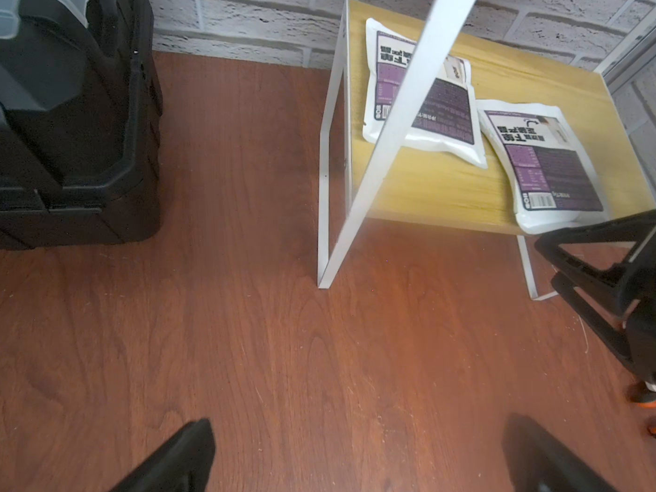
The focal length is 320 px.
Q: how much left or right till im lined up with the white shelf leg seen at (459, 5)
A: 2.8 centimeters right
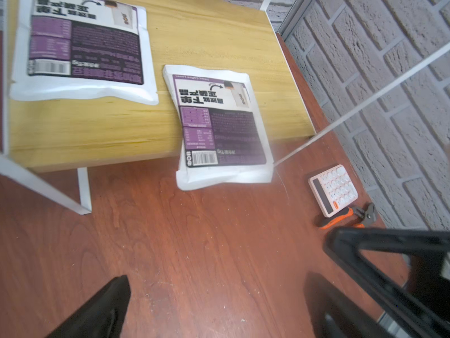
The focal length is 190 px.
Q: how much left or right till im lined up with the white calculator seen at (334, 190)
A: 26.2 centimeters right
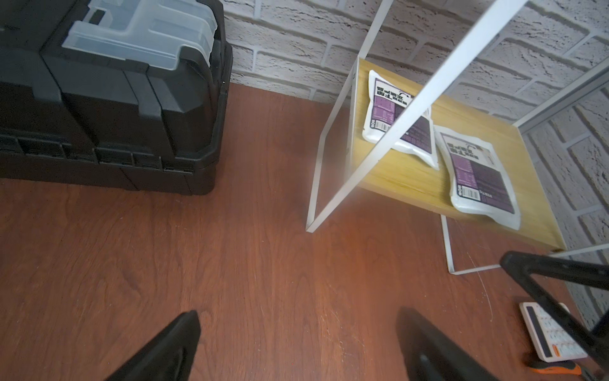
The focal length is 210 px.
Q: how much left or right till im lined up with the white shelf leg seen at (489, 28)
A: 8.6 centimeters right
